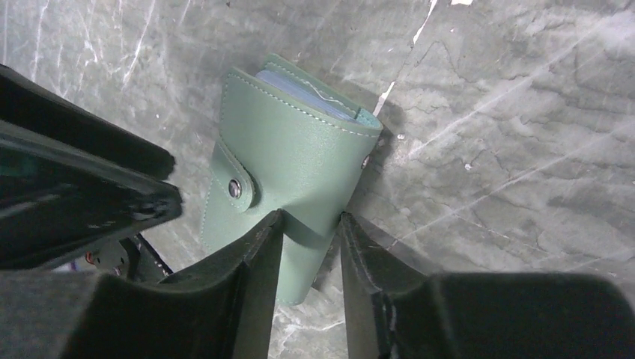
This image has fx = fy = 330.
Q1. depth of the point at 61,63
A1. 30.9 cm

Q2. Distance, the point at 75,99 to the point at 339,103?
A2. 29.9 cm

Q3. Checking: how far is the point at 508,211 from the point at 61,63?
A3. 39.2 cm

